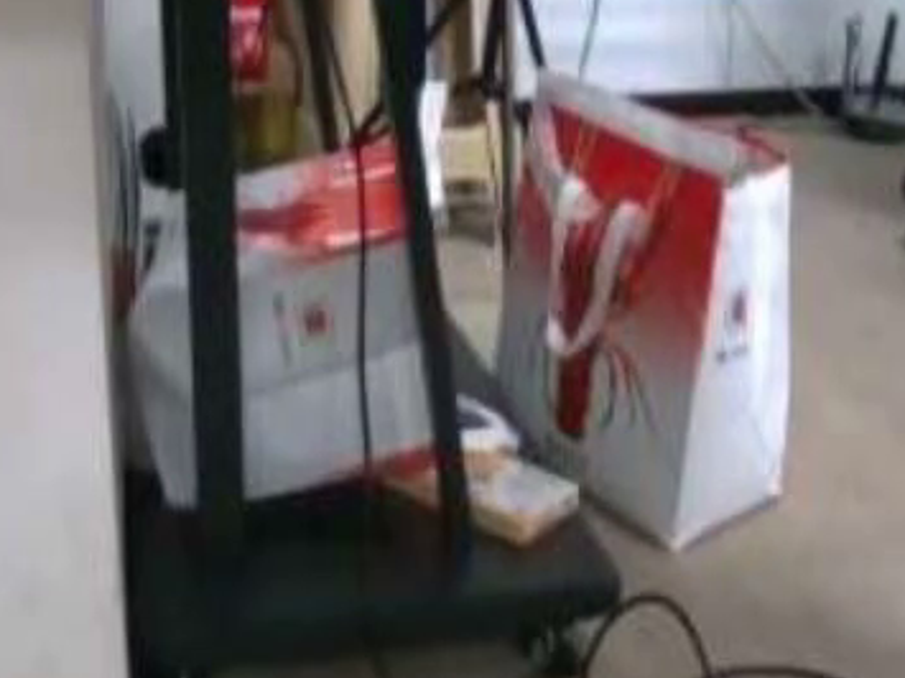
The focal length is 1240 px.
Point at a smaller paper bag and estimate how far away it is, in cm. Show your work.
Position in the image: (653, 304)
Edge pixels: (498, 302), (787, 324)
Size in pixels = √((787 - 498)² + (324 - 302)²) = 290 px
Real size ≈ 31.2 cm
Distance from the camera = focal length · real size / size in pixels = 1240 · 31.2 / 290 = 133.4 cm
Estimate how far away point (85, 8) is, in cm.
78.6
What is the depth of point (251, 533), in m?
1.10
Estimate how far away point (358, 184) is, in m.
1.18
